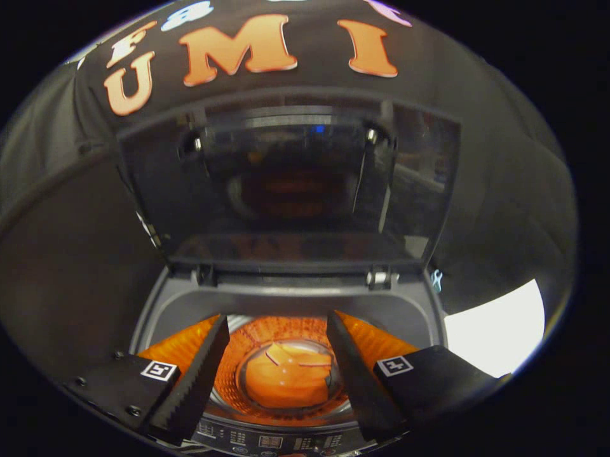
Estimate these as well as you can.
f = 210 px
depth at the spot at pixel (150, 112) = 462 millimetres.
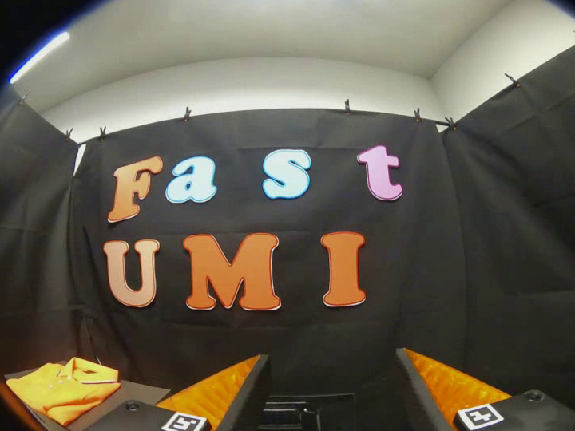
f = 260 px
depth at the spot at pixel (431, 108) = 1784 millimetres.
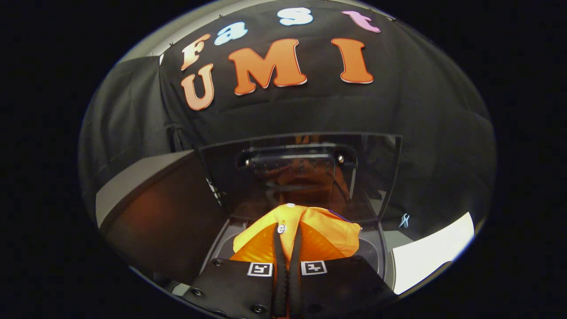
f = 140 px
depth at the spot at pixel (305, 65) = 490 millimetres.
